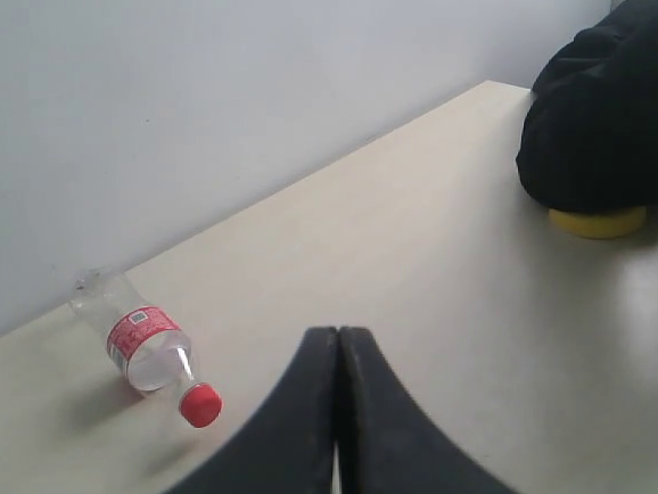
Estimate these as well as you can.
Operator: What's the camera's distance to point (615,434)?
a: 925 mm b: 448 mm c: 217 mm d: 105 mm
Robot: b: 448 mm
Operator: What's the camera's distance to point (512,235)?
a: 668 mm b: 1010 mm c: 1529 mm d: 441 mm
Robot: a: 668 mm
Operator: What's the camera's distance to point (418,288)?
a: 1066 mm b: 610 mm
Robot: b: 610 mm
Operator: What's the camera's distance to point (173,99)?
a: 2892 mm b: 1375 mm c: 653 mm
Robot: c: 653 mm
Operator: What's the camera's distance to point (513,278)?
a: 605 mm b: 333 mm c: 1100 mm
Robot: a: 605 mm
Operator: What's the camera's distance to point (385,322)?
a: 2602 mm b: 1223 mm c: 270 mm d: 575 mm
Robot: d: 575 mm
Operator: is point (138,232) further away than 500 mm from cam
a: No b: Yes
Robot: b: Yes
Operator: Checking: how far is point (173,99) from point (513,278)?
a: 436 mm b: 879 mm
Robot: a: 436 mm
